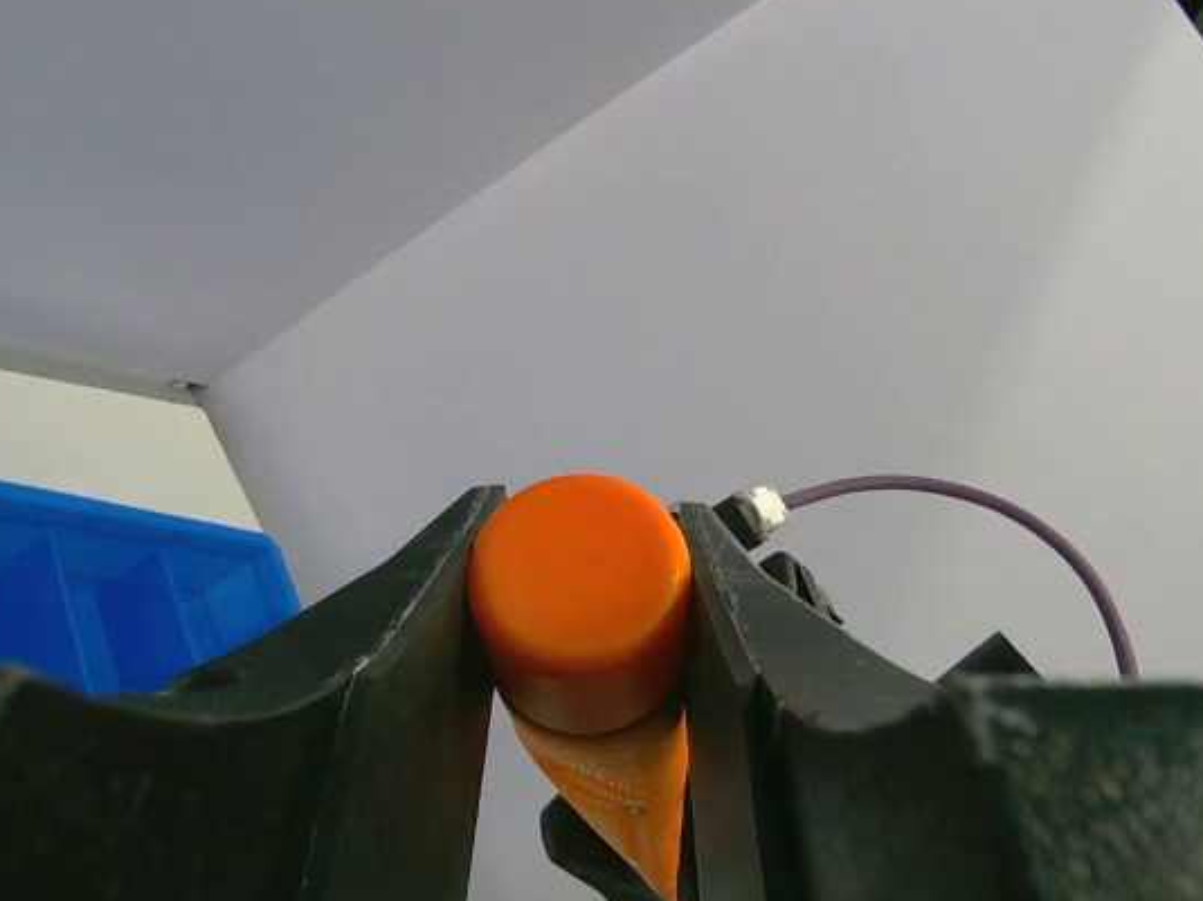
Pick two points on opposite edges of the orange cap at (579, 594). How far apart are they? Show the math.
Actual size ≈ 3.4 cm
Edges: (579, 477), (579, 733)
Apparent size = 733 - 477 = 256 px
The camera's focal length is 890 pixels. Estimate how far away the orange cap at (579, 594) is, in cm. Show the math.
Distance = focal length × actual size / apparent size = 890 × 3.4 / 256 = 11.8 cm
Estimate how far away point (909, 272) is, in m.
0.752
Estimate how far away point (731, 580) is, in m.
0.103
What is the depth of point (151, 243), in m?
0.662
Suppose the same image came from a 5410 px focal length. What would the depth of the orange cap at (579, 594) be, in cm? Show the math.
Distance = focal length × actual size / apparent size = 5410 × 3.4 / 256 = 71.9 cm
